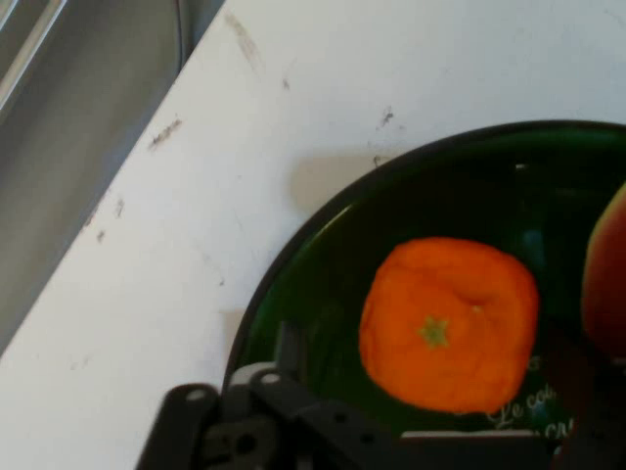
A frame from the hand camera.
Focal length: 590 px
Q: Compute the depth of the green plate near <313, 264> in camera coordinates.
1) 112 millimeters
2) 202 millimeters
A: 2)
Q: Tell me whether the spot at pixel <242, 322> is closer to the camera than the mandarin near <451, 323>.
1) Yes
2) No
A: 2)
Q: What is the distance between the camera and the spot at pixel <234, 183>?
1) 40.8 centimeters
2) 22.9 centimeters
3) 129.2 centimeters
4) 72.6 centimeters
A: 2)
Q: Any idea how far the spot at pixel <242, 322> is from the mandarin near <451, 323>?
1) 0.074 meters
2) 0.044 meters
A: 1)
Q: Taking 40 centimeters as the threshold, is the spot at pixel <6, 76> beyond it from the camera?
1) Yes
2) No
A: 2)
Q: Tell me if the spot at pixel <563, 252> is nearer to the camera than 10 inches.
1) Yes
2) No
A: 1)
